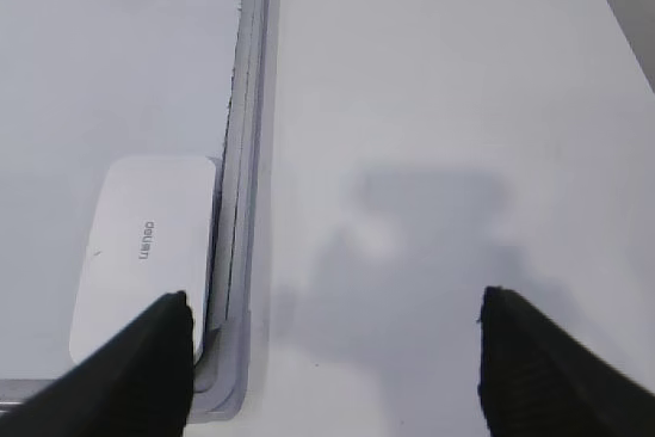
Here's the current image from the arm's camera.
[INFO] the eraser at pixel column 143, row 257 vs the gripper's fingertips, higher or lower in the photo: Higher.
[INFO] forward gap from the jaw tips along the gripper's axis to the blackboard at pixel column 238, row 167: 26 cm.
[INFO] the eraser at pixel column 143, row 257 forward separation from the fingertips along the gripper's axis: 17 cm.
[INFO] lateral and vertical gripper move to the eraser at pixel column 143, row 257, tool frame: Left 10 cm / down 8 cm.
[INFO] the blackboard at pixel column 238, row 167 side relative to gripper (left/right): Left.
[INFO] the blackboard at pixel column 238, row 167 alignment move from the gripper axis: Left 6 cm / down 6 cm.
